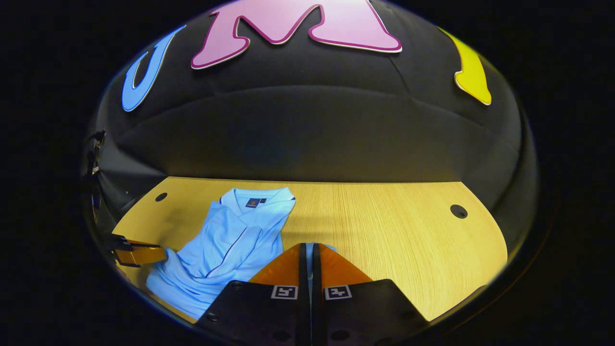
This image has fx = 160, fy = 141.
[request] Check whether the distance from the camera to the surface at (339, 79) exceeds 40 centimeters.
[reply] No.
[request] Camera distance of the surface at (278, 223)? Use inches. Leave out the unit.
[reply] 10.3
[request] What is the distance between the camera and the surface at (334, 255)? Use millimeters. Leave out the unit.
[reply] 114
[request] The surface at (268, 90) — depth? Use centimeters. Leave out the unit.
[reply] 21.3
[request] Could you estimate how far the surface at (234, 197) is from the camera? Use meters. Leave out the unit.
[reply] 0.325
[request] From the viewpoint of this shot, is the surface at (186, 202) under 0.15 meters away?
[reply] No.
